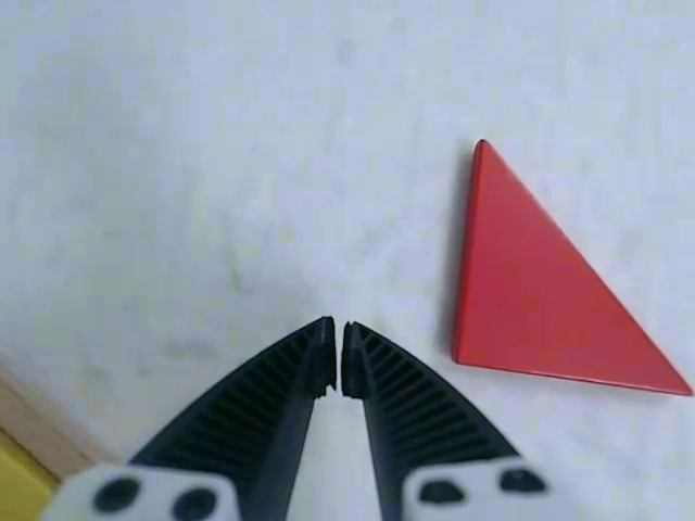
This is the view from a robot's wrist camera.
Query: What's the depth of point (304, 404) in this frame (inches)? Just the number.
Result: 4.3
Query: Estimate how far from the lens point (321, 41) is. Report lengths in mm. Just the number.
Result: 162
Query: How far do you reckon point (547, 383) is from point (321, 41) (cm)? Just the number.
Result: 12.8
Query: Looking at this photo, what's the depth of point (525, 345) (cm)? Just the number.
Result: 14.5
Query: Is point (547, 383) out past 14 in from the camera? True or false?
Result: False.
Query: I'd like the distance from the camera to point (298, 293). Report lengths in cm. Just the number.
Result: 15.4
